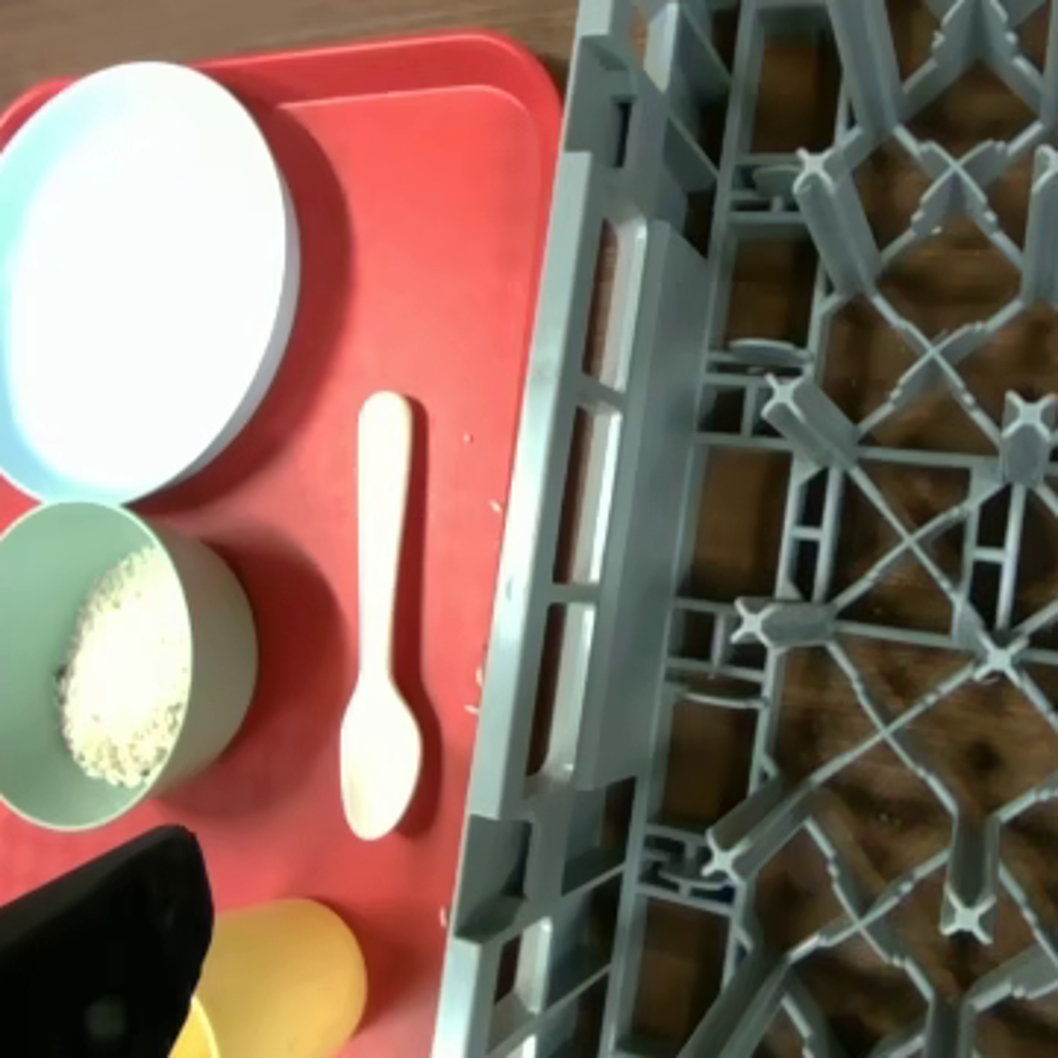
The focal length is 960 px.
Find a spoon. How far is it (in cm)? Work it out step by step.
Location: (380, 753)
Opposite edges: (382, 392), (382, 836)
Span in the image = 836 - 392 = 444 px
True span: about 15.9 cm
Depth = focal length * true span / span in the image = 960 * 15.9 / 444 = 34.4 cm
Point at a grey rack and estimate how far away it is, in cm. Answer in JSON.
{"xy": [653, 395], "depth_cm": 27.4}
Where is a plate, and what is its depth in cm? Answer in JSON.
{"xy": [124, 274], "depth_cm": 40.5}
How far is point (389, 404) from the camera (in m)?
0.350
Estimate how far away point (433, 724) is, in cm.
33.9
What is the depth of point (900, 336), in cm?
29.0
